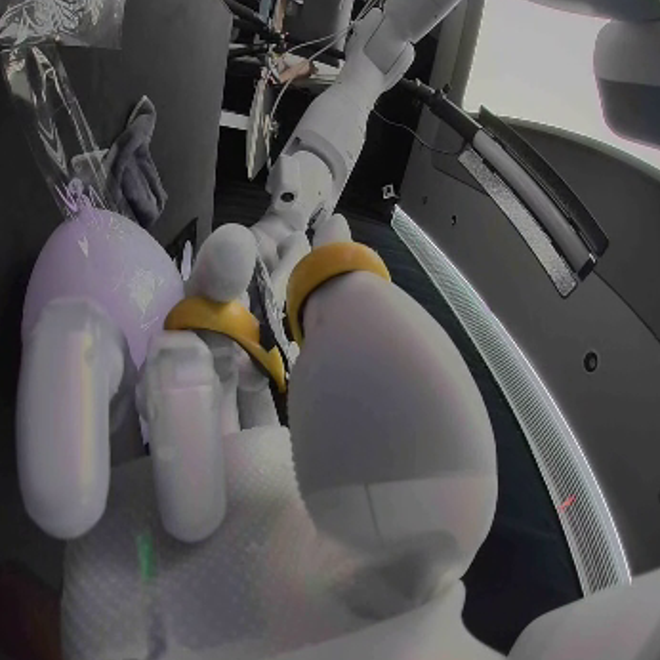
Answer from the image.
**Estimate depth: the point at [384, 212].**
Estimated at 3.05 metres.

**Which is closer: the point at [374, 187], the point at [384, 39]?**
The point at [384, 39].

**Could you estimate how far the point at [361, 81] is from the camera?**
0.36 metres or so.

